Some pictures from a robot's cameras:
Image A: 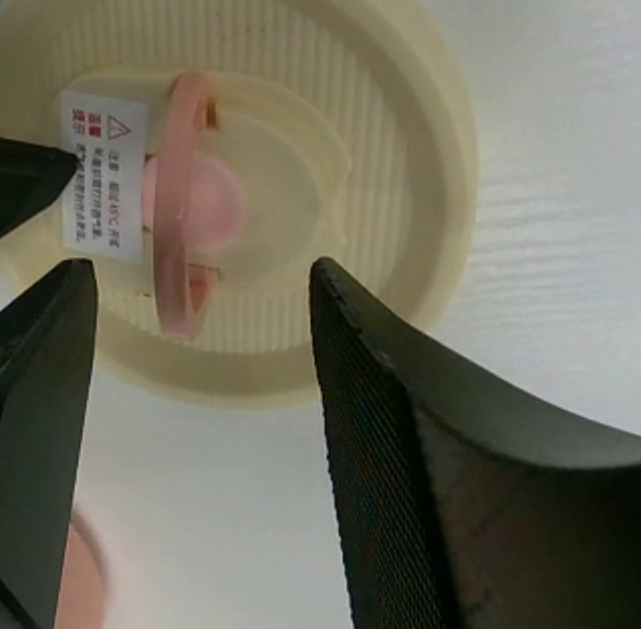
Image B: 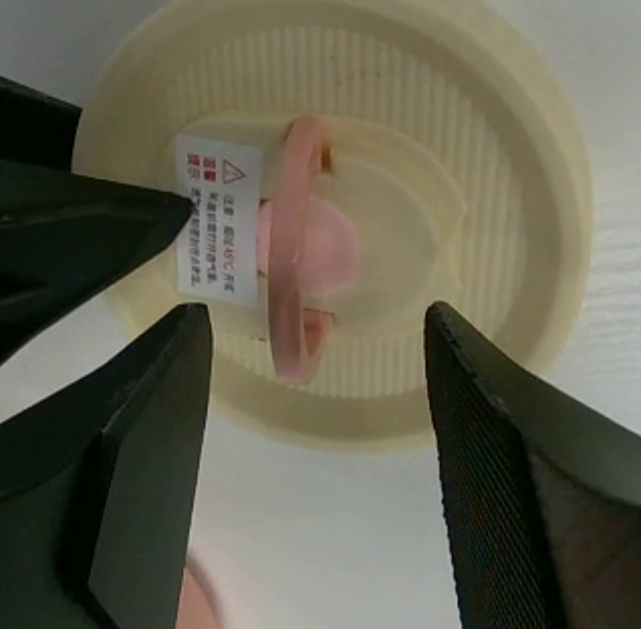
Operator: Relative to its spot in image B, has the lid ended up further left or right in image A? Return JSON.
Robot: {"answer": "left"}
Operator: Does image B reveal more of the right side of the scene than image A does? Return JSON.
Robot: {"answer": "no"}
